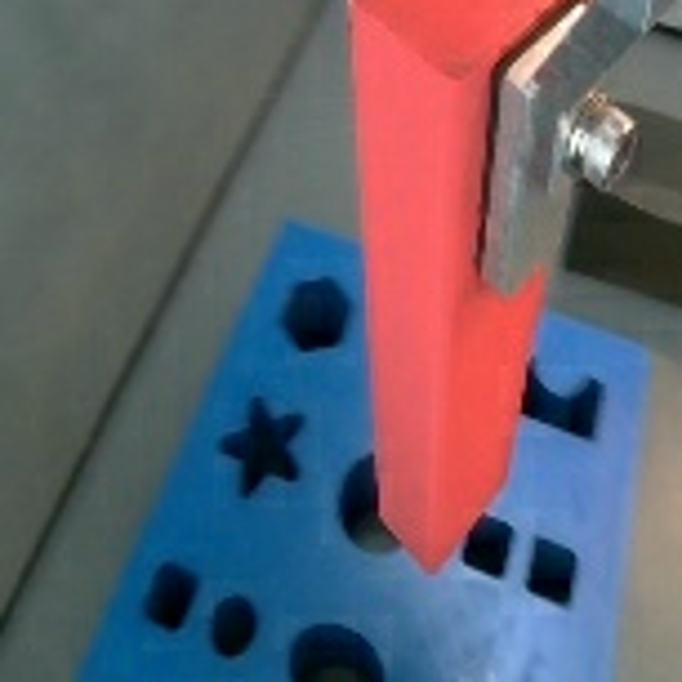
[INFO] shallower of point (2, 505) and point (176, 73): point (2, 505)
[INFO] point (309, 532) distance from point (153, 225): 0.214 m
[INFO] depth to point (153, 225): 0.480 m
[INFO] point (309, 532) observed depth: 0.348 m
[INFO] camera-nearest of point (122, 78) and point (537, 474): point (537, 474)
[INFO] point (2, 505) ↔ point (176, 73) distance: 0.245 m
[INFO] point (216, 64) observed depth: 0.534 m
